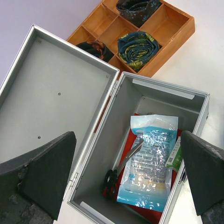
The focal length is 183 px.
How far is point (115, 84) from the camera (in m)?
0.335
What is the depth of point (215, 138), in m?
0.357
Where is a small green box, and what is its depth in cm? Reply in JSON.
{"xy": [176, 154], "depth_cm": 32.1}
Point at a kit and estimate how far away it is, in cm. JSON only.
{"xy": [164, 91], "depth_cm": 30.7}
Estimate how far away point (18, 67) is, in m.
0.293
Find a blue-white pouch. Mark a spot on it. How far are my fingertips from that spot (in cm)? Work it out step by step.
Where the fingertips would meet: pixel (126, 135), depth ~ 14.9 cm
Blue-white pouch: pixel (150, 165), depth ~ 33.3 cm
Forward = object depth - fingertip depth = 33.3 - 14.9 = 18.4 cm
Right of the fingertips ~ 4.0 cm
Down from the fingertips ~ 7.9 cm
Distance = sqrt(forward**2 + right**2 + down**2) = sqrt(18.4**2 + 4.0**2 + 7.9**2) = 20.4 cm
